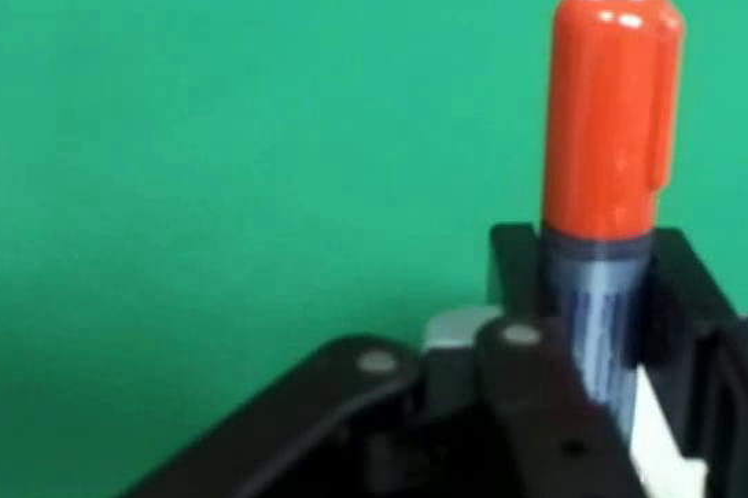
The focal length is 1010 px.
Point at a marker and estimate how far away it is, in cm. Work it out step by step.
Location: (618, 21)
Edges: (542, 200), (655, 211)
Size in the image = √((655 - 542)² + (211 - 200)²) = 114 px
True size ≈ 1.7 cm
Depth = focal length × true size / size in the image = 1010 × 1.7 / 114 = 15.1 cm
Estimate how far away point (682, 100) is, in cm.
41.2
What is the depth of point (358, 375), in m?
0.116
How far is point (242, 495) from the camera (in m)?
0.096
